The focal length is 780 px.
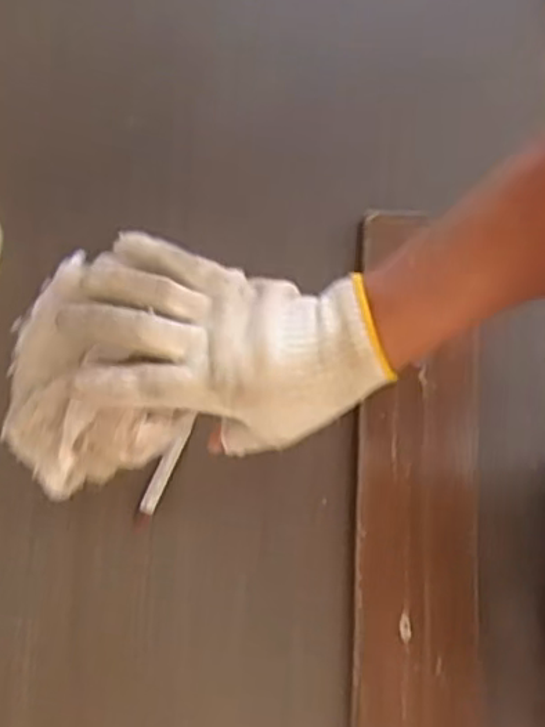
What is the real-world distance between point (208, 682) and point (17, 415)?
333 millimetres

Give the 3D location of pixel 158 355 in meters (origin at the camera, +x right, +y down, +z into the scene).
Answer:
(-0.070, -0.003, 0.462)

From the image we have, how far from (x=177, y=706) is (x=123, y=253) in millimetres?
420

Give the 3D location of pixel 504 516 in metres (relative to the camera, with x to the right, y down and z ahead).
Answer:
(0.200, 0.136, 0.691)

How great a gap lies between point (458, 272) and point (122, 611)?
1.455 ft

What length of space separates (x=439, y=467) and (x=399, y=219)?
220 millimetres

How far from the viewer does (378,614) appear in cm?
61.8

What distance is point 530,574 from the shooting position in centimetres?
69.1

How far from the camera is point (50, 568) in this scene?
67.8cm

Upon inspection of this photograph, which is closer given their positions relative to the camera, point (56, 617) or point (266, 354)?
point (266, 354)

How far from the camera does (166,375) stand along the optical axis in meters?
0.449

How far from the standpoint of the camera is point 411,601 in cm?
63.5

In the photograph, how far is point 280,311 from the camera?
47.0 centimetres

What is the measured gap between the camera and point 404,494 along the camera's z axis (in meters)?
0.642

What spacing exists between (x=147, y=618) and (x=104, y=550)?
74mm

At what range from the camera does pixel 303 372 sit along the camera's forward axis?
45.1 centimetres

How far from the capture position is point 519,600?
68.6 cm

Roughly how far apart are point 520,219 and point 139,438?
10.15 inches

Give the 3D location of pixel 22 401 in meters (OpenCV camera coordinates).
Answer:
(-0.168, 0.027, 0.503)
